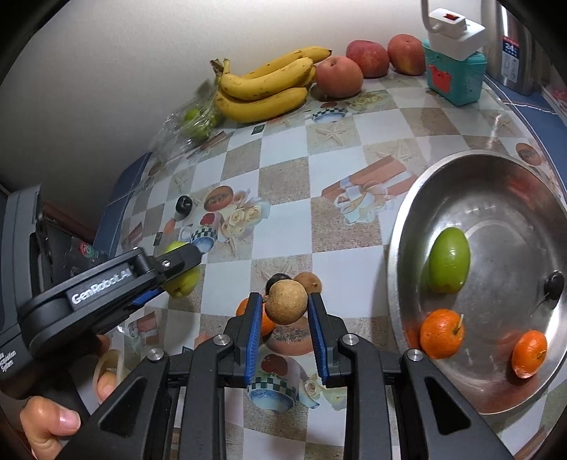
Need to know the nearer one: pixel (232,425) or pixel (263,109). Pixel (232,425) is nearer the lens.
Which of pixel (257,90) and pixel (325,416) is at the greater distance from the camera? It would be pixel (257,90).
is pixel (216,261) more distant from the lens than pixel (312,360) Yes
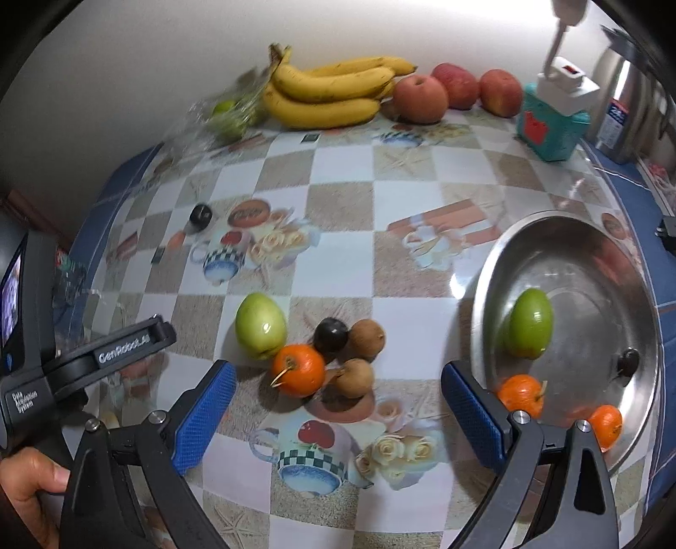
Need to know the nearer one: pixel (280,324) or pixel (216,149). Pixel (280,324) is nearer the lens.
Which of pixel (177,303) and pixel (464,272) is at the greater distance from the camera? It would be pixel (177,303).
is pixel (505,195) more distant from the lens than pixel (127,316) No
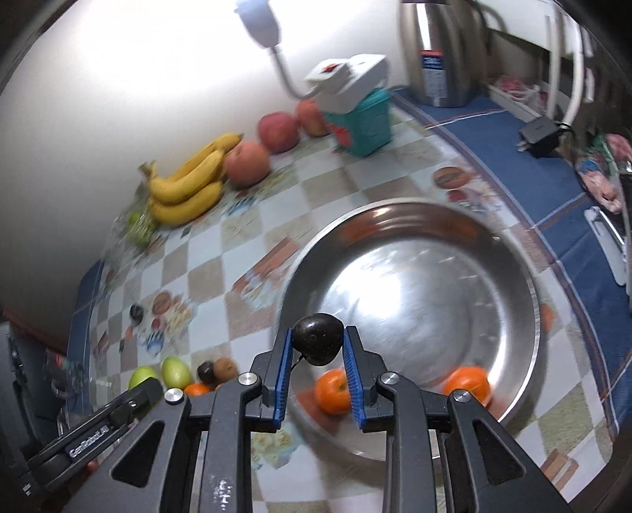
Need to know the nearer one: pixel (297,454) or pixel (144,325). Pixel (297,454) is nearer the lens.
Which of pixel (270,388) and pixel (194,292) is at the greater distance from the camera? It would be pixel (194,292).
is pixel (513,364) more distant from the lens than pixel (399,407) Yes
